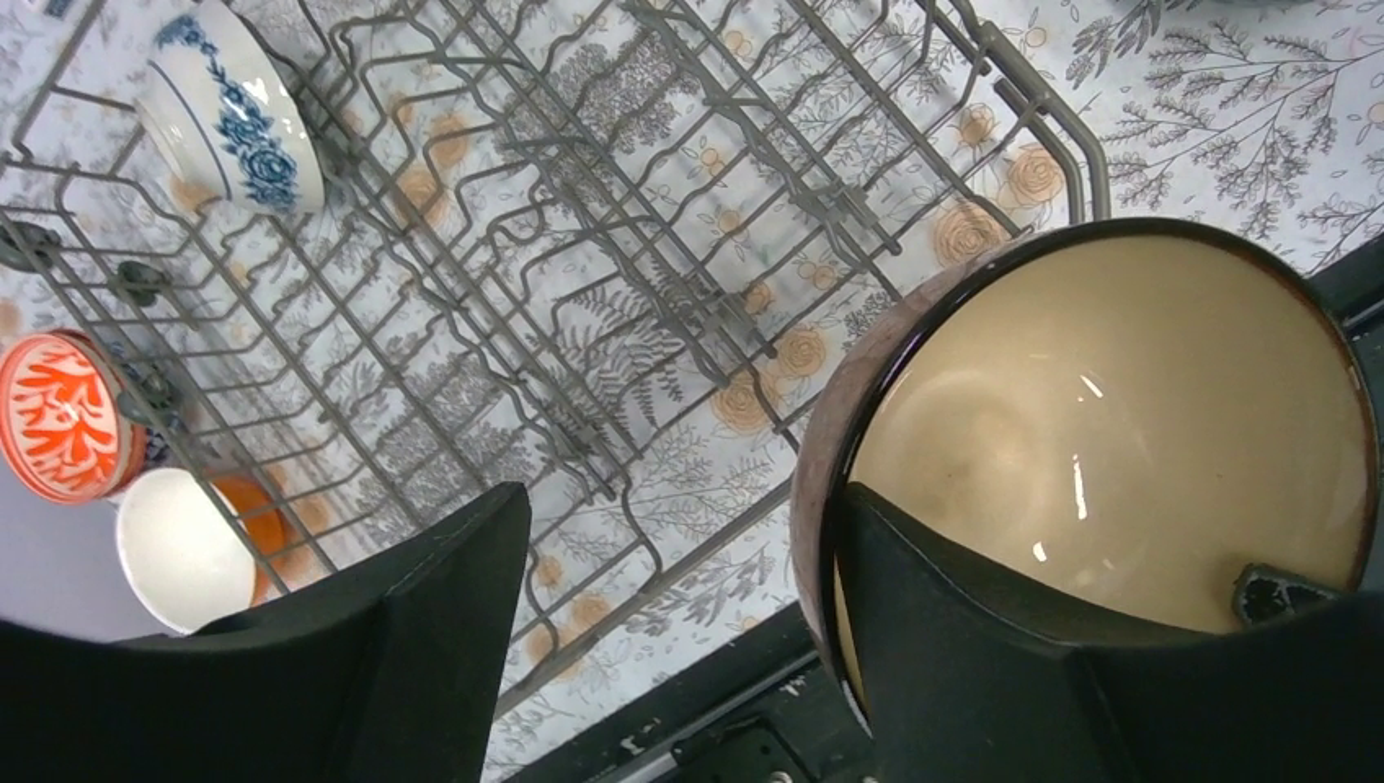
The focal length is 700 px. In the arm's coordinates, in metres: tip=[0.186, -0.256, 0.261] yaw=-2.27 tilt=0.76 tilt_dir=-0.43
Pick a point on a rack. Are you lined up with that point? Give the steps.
Rack: at (689, 159)
Going straight down, the gripper lands at: (798, 368)
Offset right in the image ≈ -0.063 m
Offset up in the image ≈ 0.115 m
Image right, in the arm's axes = (cos(yaw), sin(yaw)) = (cos(-2.27), sin(-2.27)) = (-0.644, -0.765)
Image up, in the arm's axes = (-sin(yaw), cos(yaw)) = (0.765, -0.644)
Move = offset right * image right + offset up * image up = -0.063 * (-0.644, -0.765) + 0.115 * (0.765, -0.644) = (0.129, -0.026) m
Goal = tip + move = (0.186, -0.256) + (0.129, -0.026) = (0.315, -0.282) m
Length of the move = sqrt(0.129^2 + (-0.026)^2) = 0.132 m
Lined up (within 0.02 m)? 0.132 >= 0.02, so no
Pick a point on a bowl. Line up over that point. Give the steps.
Bowl: at (217, 110)
Going straight down, the gripper lands at: (798, 368)
Offset right in the image ≈ -0.287 m
Offset up in the image ≈ 0.132 m
Image right, in the arm's axes = (cos(yaw), sin(yaw)) = (cos(-2.27), sin(-2.27)) = (-0.644, -0.765)
Image up, in the arm's axes = (-sin(yaw), cos(yaw)) = (0.765, -0.644)
Move = offset right * image right + offset up * image up = -0.287 * (-0.644, -0.765) + 0.132 * (0.765, -0.644) = (0.286, 0.135) m
Goal = tip + move = (0.186, -0.256) + (0.286, 0.135) = (0.472, -0.121) m
Length of the move = sqrt(0.286^2 + 0.135^2) = 0.316 m
Lined up before the move (within 0.02 m)? 0.316 >= 0.02, so no
